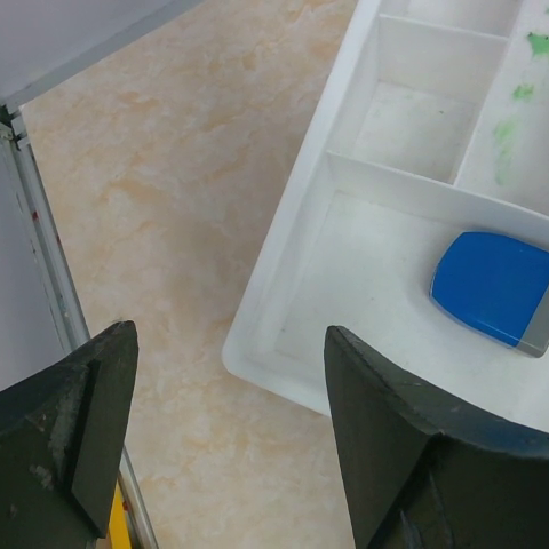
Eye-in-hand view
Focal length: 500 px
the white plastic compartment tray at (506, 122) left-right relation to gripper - right
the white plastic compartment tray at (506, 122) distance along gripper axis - 12.7 cm
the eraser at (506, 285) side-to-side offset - right by 11.9 cm
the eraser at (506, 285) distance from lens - 20.9 cm
